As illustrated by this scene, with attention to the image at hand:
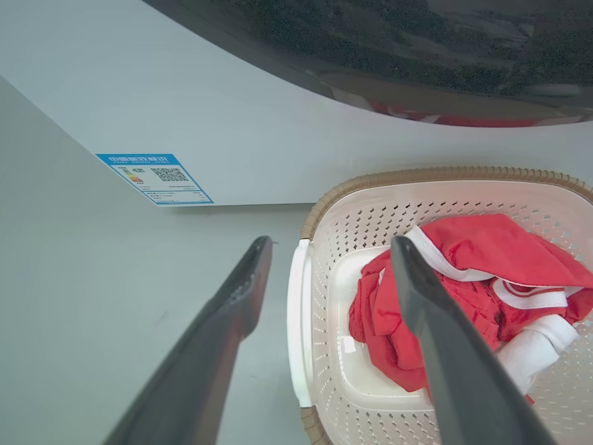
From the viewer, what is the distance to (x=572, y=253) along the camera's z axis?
0.27 meters

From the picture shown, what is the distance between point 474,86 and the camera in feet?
0.53

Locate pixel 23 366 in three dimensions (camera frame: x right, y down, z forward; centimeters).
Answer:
(-31.8, 16.8, 36.1)

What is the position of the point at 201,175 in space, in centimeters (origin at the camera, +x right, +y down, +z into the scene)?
(-9.7, -4.9, 32.6)

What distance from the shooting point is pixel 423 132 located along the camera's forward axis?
0.24 metres

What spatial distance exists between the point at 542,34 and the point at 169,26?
0.19 metres

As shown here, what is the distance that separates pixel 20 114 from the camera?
488 millimetres

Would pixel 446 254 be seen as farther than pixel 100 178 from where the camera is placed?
No

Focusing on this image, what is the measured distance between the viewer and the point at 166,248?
0.41 meters

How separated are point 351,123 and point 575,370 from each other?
320 millimetres

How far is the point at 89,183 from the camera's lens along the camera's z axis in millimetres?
444

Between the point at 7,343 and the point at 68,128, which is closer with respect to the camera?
the point at 68,128

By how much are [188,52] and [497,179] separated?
26.9cm

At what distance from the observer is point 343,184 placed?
10.26 inches

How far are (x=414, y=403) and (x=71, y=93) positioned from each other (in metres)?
0.41

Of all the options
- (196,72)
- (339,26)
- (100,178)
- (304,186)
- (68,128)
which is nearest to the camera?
(339,26)

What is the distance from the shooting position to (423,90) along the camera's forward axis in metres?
0.17

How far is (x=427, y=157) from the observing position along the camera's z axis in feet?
0.92

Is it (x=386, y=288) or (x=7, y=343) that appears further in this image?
(x=7, y=343)

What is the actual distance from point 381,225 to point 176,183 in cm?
22.8

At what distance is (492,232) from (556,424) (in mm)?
182

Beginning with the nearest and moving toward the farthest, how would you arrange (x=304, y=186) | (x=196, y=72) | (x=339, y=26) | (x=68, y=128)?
(x=339, y=26) → (x=196, y=72) → (x=68, y=128) → (x=304, y=186)

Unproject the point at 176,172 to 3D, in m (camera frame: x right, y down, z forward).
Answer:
(-0.121, -0.050, 0.323)
